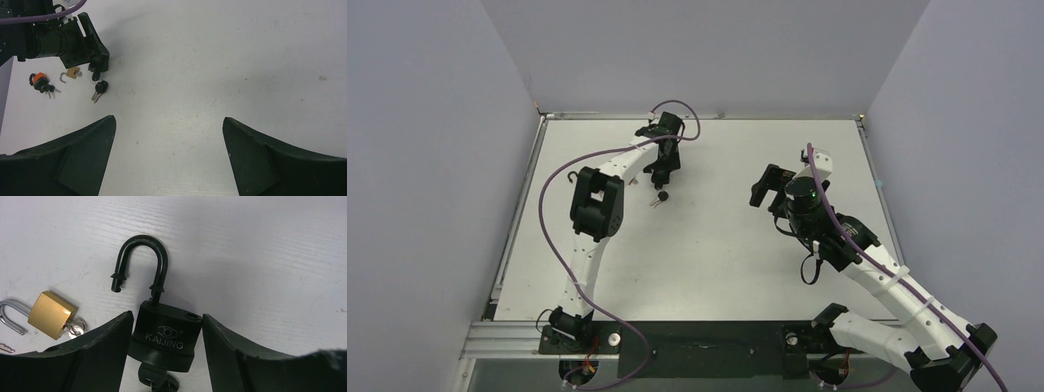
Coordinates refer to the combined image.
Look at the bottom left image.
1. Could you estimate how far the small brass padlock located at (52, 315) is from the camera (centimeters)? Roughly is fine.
I'd say 16 cm.
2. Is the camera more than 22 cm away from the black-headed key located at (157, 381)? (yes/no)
No
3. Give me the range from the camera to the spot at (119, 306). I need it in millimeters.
163 mm from the camera.
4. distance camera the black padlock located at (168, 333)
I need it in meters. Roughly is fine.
I'd estimate 0.14 m.
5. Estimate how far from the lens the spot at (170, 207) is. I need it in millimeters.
Somewhere near 135 mm.
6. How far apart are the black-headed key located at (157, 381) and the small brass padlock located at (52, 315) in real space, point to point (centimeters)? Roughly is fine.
Approximately 11 cm.
